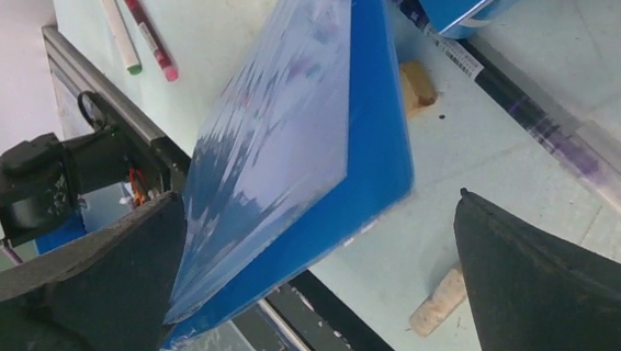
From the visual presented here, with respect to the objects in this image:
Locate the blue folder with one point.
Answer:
[294,125]

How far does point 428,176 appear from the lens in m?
0.225

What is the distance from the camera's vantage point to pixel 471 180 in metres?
0.207

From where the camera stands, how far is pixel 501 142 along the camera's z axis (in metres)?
0.188

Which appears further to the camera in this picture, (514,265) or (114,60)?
(114,60)

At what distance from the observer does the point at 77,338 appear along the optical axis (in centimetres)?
8.5

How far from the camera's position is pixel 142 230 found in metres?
0.113

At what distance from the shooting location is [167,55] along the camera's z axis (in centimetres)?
40.2

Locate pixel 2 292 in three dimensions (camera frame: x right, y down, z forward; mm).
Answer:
(-47, 18, 75)

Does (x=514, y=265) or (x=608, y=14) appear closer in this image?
(x=514, y=265)

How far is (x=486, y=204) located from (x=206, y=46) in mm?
272

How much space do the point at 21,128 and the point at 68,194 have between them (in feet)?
1.207

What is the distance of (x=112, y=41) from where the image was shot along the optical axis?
0.495 meters

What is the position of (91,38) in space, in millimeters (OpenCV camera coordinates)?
(-256, -160, 550)

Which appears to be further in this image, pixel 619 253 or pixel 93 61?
pixel 93 61

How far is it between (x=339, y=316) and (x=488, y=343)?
0.219 m

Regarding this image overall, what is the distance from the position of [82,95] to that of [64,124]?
0.250m

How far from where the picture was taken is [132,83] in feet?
1.618
